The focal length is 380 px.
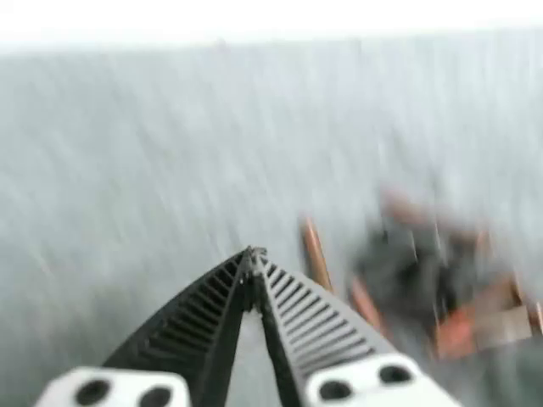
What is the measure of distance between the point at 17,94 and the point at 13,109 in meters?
0.024

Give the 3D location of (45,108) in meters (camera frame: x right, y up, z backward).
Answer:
(-0.207, 0.088, -0.353)

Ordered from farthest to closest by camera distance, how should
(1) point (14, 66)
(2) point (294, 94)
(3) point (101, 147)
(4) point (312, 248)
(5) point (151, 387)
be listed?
1. (1) point (14, 66)
2. (2) point (294, 94)
3. (3) point (101, 147)
4. (4) point (312, 248)
5. (5) point (151, 387)

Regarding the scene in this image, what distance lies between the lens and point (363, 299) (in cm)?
23.1

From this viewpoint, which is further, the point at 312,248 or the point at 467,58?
the point at 467,58

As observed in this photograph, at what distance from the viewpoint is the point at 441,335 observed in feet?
0.695

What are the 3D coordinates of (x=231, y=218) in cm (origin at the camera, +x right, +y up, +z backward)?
(-2.8, -1.0, -27.3)

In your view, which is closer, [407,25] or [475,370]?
[475,370]

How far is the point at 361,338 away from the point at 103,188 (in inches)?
10.15

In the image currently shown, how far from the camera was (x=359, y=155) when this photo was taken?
1.017 feet

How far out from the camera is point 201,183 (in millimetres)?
294

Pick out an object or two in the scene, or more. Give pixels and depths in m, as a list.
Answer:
- bolt (316, 253): 0.247 m

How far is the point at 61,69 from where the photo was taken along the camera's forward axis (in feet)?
1.281

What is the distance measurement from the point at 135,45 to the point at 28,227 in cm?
23.7

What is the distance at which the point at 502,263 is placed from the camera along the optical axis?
0.814 ft

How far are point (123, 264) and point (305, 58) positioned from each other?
0.274 m

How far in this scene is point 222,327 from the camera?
0.313 ft

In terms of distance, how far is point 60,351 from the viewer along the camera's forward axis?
8.61 inches
